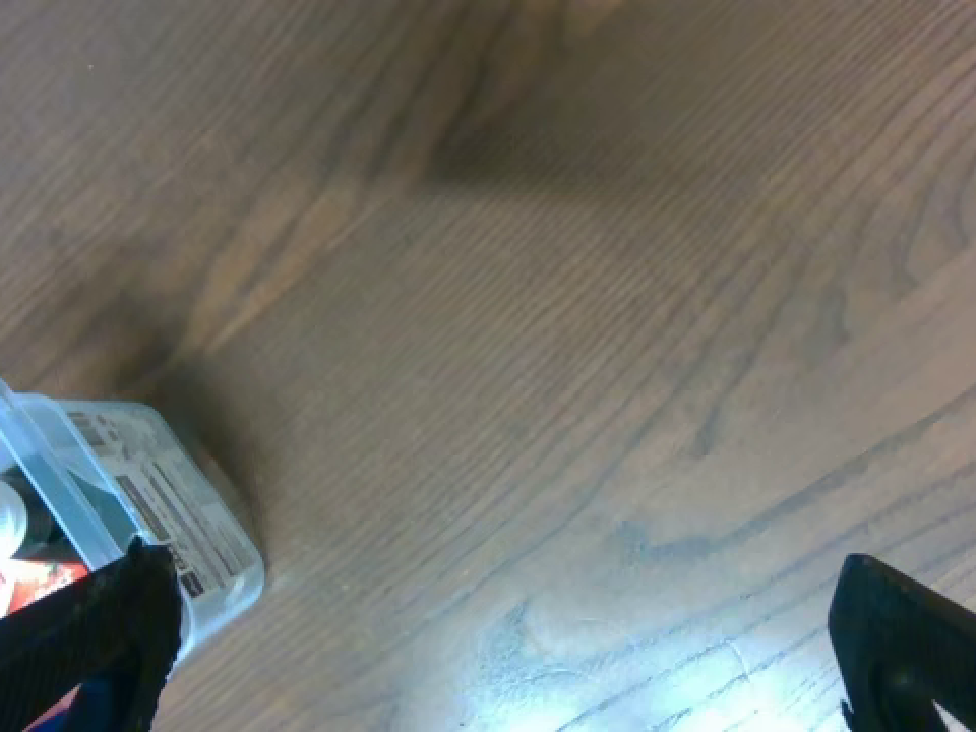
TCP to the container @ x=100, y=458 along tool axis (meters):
0.13
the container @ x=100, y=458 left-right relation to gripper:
left
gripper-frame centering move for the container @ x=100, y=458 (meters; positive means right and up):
(-0.15, -0.06)
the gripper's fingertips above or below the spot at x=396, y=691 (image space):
above
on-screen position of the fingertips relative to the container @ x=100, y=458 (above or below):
below
